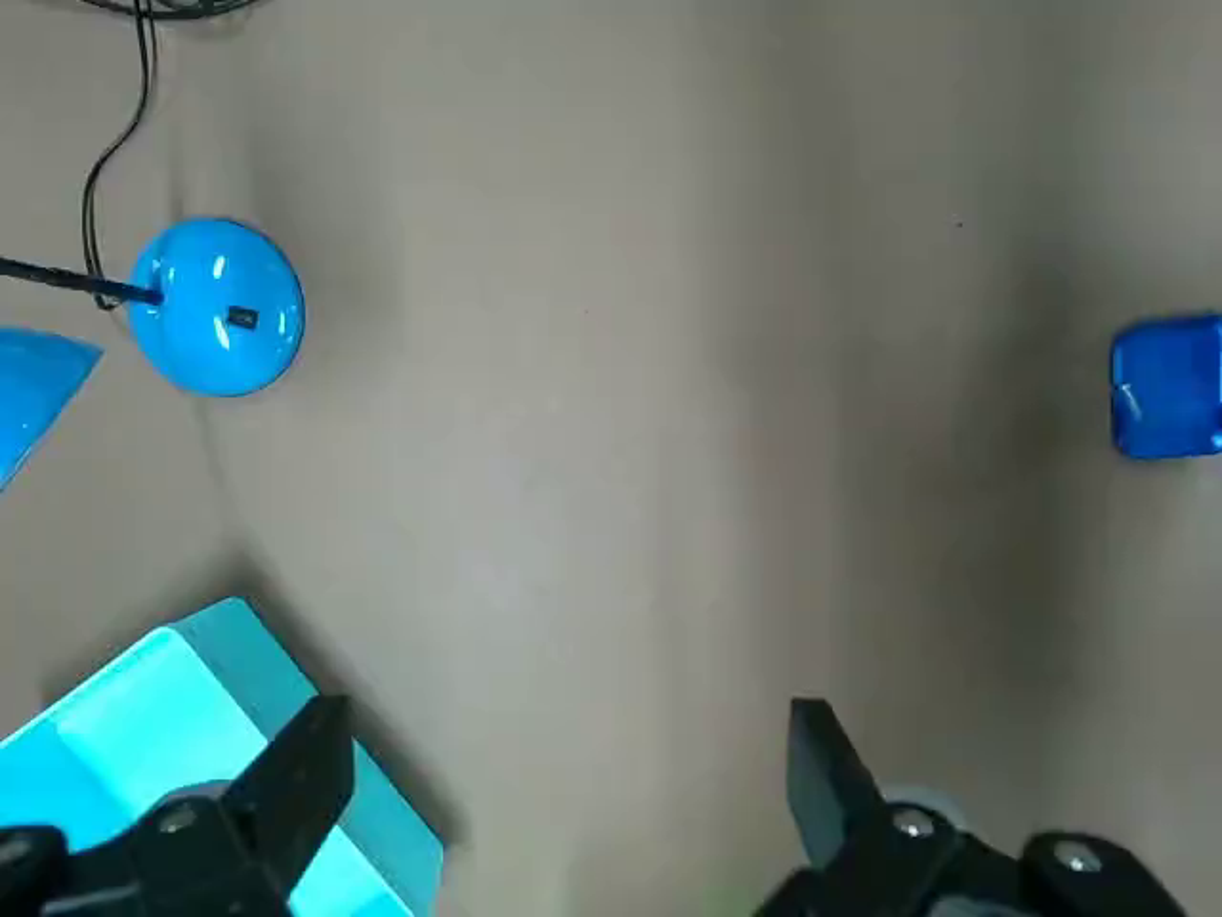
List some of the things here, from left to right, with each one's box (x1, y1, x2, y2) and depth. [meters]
- blue plastic object: [0, 329, 101, 489]; 0.311 m
- blue plastic object: [0, 598, 443, 917]; 0.651 m
- blue plastic object: [128, 218, 306, 395]; 0.579 m
- blue plastic object: [1111, 315, 1222, 458]; 0.564 m

